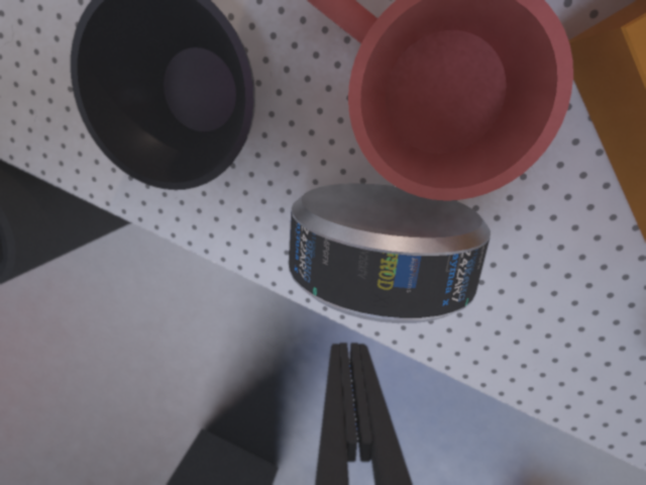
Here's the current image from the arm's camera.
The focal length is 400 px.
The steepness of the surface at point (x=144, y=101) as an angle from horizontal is 54°.
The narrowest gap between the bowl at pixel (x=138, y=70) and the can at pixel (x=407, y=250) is 33 millimetres.
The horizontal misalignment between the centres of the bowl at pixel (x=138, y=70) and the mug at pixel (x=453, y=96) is 124 millimetres.
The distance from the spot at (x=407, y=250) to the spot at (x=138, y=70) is 165 millimetres.
